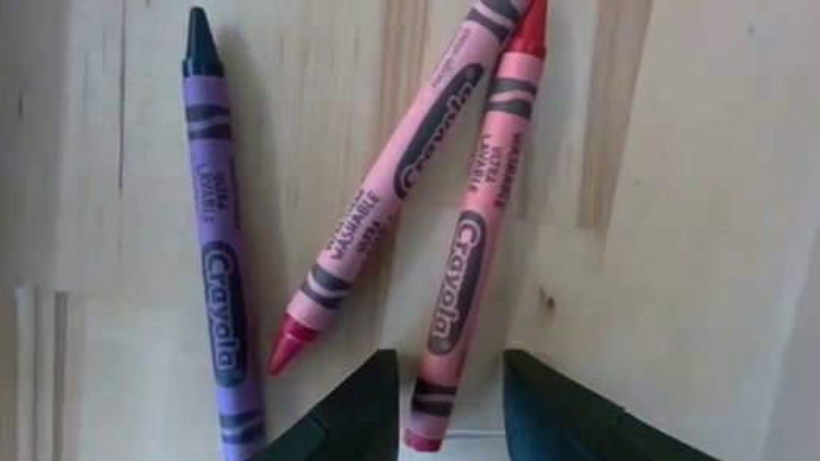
> How much should the end effector move right or left, up or down, and forward or back to get to the pink crayon at column 521, row 63, in millimetres? Number only. Count right and up and forward as positive.
11, 62, 6
> So if I just push forward from here, do I pass within 40 mm of the purple crayon at column 206, row 96? Answer yes or no.
no
